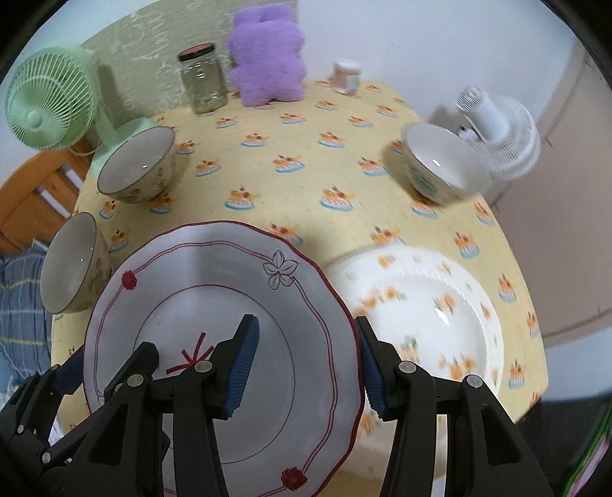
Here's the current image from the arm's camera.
Of the two, the spot at x=319, y=350 and the spot at x=274, y=148, which one is farther back? Answer in a sentence.
Answer: The spot at x=274, y=148, it's more distant.
Of the two, the spot at x=211, y=117 and the spot at x=467, y=202, which one is farther back? Answer in a sentence.
Answer: The spot at x=211, y=117, it's more distant.
Of the two, the spot at x=223, y=393 and the spot at x=285, y=179, which one is farther back? Answer in a sentence.
Answer: The spot at x=285, y=179, it's more distant.
The spot at x=241, y=212: less than 100 mm from camera? (Y/N)
Answer: N
Could you work out the distance between the spot at x=285, y=179 and the spot at x=241, y=212? No need to be exact. Tell me briefly.
Answer: About 72 mm.
